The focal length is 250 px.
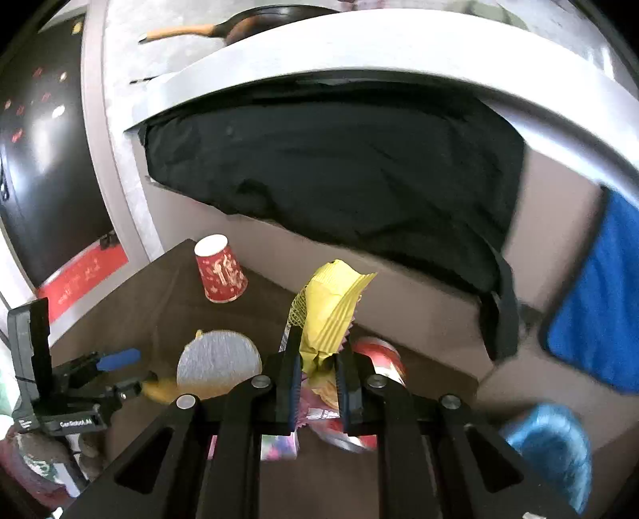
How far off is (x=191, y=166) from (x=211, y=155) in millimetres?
75

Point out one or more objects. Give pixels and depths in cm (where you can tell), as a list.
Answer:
- blue towel (599,311)
- yellow snack wrapper (330,308): 9.2 cm

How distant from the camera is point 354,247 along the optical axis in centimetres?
26.0

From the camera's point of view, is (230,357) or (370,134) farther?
(230,357)

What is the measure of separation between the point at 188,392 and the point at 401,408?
248 millimetres

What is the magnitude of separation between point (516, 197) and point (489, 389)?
9.70 inches

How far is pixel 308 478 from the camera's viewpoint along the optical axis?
0.556 ft

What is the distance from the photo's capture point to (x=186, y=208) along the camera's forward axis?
1.518 ft

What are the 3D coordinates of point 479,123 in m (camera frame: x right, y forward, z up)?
(0.114, 0.121, 0.103)

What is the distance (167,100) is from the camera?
0.268 meters

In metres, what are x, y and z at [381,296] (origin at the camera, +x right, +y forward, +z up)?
(0.072, 0.272, -0.030)

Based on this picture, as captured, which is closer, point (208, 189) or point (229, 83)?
point (229, 83)

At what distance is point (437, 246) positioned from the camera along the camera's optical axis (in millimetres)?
189

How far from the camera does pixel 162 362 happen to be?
0.259m

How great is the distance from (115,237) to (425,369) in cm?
206.2

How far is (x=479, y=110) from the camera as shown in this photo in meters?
0.118

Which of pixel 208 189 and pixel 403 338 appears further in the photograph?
pixel 208 189

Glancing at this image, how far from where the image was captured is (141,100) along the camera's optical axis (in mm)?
312
